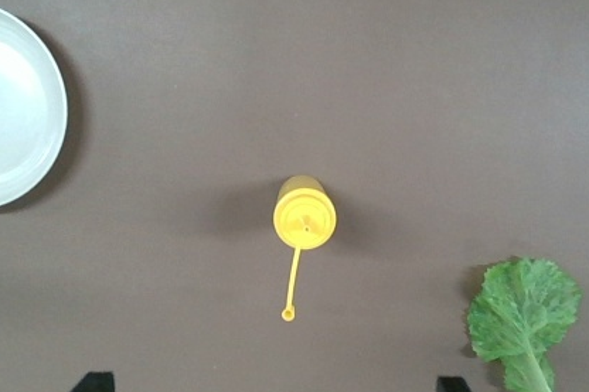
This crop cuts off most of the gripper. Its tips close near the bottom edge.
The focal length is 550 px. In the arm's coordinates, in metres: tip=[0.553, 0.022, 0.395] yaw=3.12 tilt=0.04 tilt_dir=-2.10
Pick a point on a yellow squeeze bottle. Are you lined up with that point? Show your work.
Yellow squeeze bottle: pixel (305, 218)
Going straight down, the gripper lands at: (292, 242)
Gap right in the picture: about 0.010 m
Gap up in the picture: about 0.018 m
Picture right, in the arm's axes = (cos(yaw), sin(yaw)) = (cos(3.12), sin(3.12)) = (-1.000, 0.022)
Picture up, in the arm's axes = (-sin(yaw), cos(yaw)) = (-0.022, -1.000)
Move = gap right * picture right + gap up * picture up = 0.010 * (-1.000, 0.022) + 0.018 * (-0.022, -1.000) = (-0.010, -0.018) m
Goal = tip + move = (0.553, 0.022) + (-0.010, -0.018) = (0.543, 0.004) m
Distance to move = sqrt((-0.010)^2 + (-0.018)^2) = 0.021 m
Lined up (within 0.02 m)? 0.021 >= 0.02, so no
